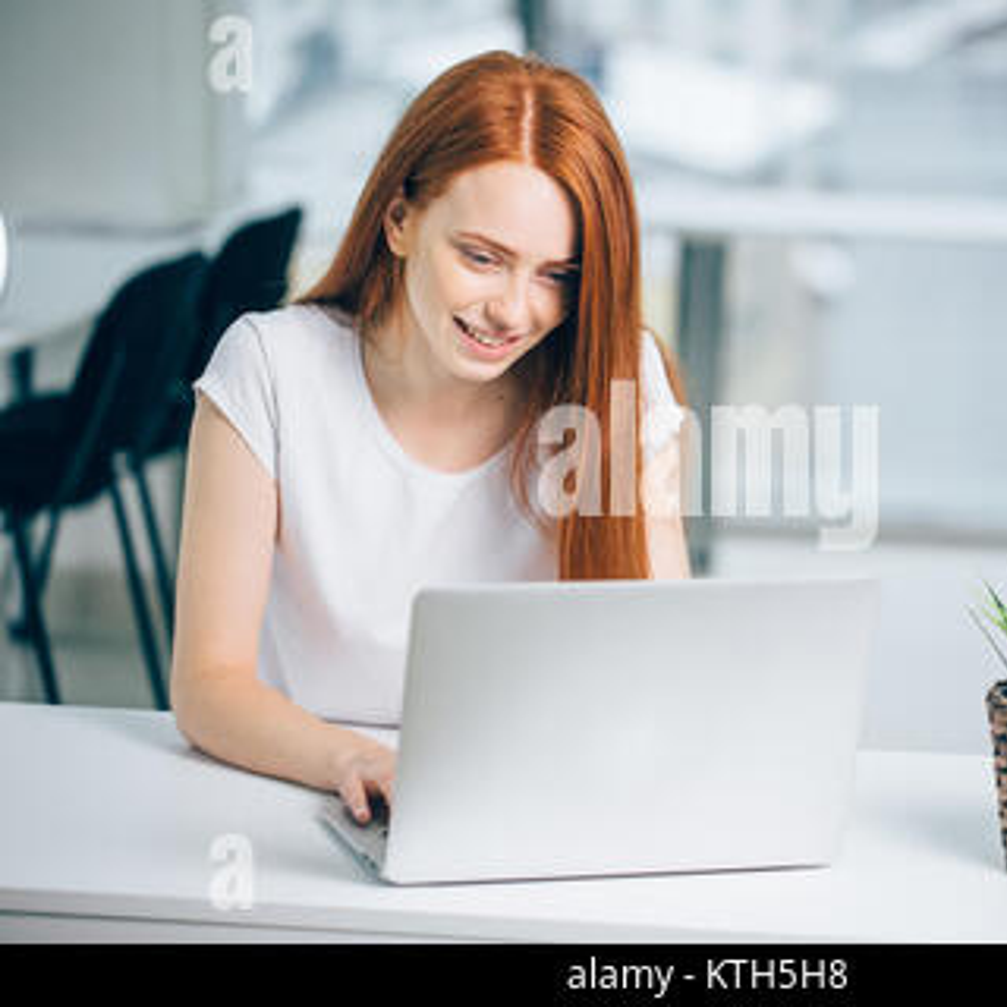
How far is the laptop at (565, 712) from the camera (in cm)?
226.9
